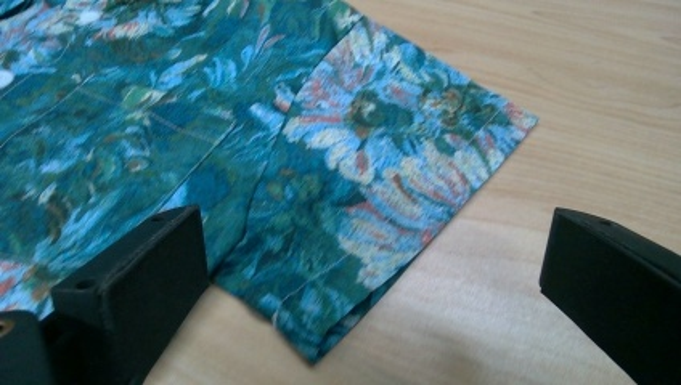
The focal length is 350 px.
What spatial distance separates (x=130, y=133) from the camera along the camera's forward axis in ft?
0.56

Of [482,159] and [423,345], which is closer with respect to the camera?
[423,345]

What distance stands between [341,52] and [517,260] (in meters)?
0.14

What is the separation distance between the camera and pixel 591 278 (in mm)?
71

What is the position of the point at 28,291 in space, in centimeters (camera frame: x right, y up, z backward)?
(-11.3, -3.6, -12.6)

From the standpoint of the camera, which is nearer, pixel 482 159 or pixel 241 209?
pixel 241 209

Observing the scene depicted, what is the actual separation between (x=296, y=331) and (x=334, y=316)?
0.046 ft

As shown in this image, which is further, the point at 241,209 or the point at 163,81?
the point at 163,81

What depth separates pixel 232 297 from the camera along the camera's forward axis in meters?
0.13

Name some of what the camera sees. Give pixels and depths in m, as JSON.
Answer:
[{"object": "sleeve", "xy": [402, 175], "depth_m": 0.159}]

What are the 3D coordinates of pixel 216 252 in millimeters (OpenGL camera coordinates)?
(-46, -22, -128)

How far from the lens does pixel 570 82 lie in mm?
193

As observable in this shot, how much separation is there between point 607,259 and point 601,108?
0.505ft

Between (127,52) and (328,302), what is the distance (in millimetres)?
202

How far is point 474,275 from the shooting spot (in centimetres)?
13.5

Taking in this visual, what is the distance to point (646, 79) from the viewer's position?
193 millimetres

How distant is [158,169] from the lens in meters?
0.16

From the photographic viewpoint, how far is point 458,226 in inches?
5.75
